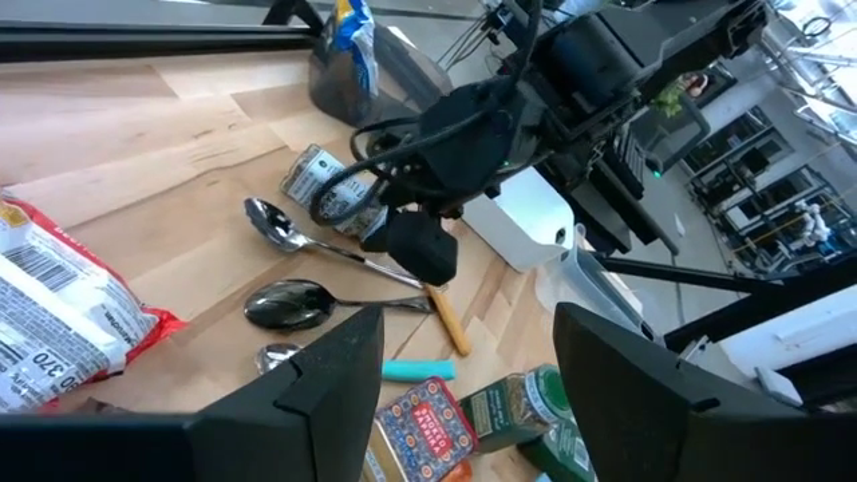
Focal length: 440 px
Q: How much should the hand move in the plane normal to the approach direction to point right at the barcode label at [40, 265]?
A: To line the gripper up with the barcode label at [40, 265] in its own frame, it should move 8.5 in left and 1.2 in down.
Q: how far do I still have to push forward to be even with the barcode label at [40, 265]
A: Along the gripper's pointing direction, the barcode label at [40, 265] lies ahead of the fingertips by 4.3 in.
